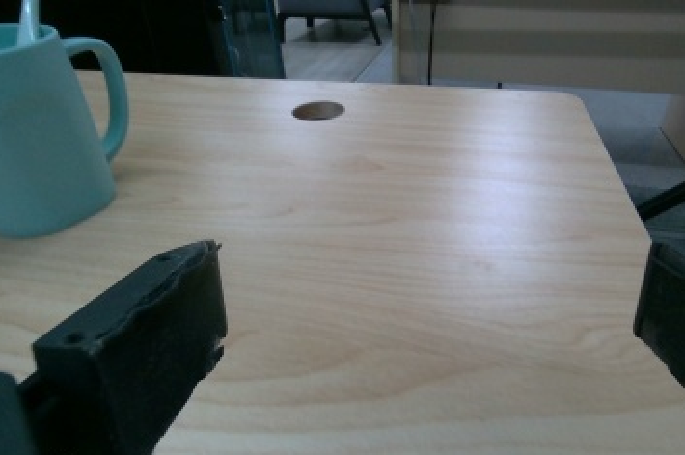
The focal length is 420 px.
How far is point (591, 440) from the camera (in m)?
0.148
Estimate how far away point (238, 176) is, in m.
0.300
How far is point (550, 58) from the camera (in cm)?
131.4
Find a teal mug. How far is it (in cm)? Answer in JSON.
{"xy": [51, 180], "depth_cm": 23.5}
